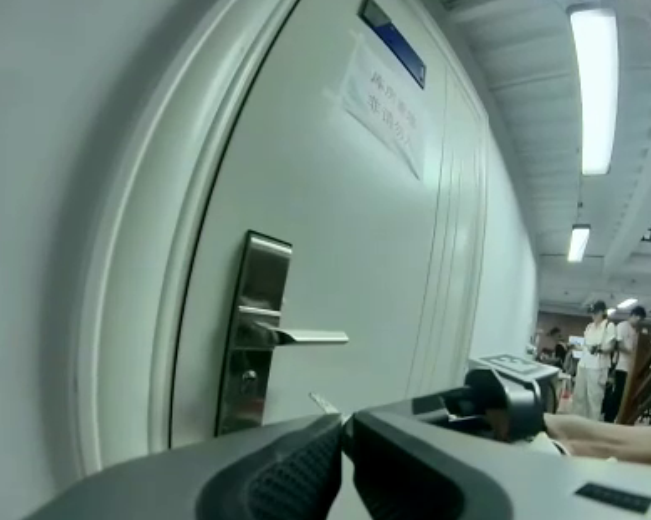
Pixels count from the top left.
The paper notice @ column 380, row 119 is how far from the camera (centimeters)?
51.5 centimeters.

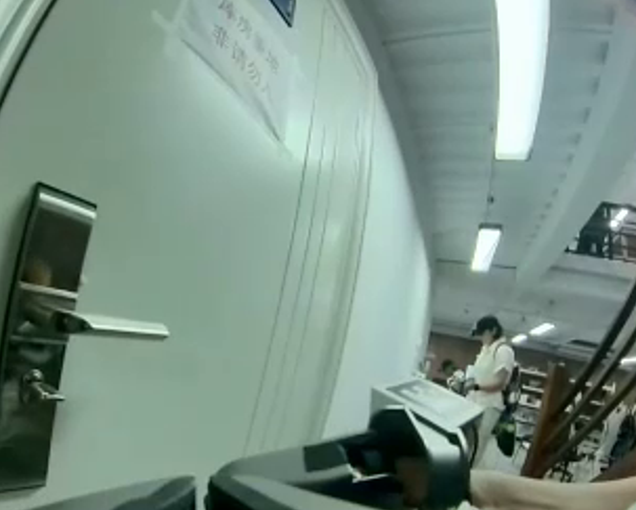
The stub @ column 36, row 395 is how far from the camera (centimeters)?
20.1 centimeters.

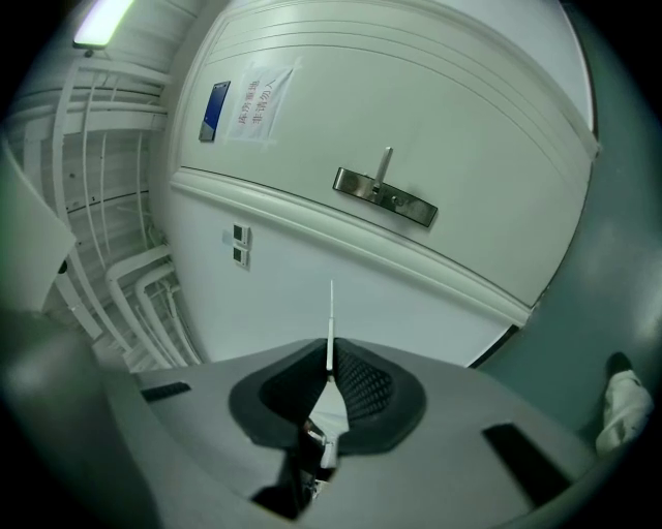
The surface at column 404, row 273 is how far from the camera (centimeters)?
49.8 centimeters.

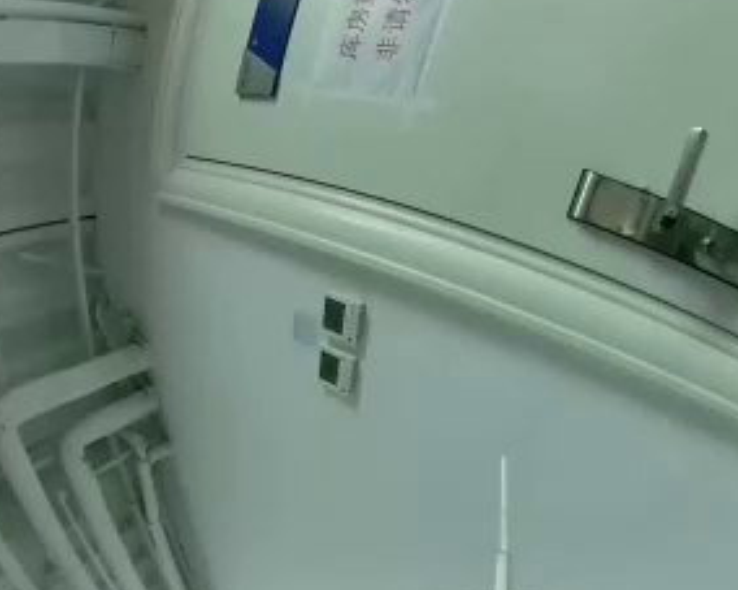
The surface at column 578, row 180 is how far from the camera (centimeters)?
49.2 centimeters.

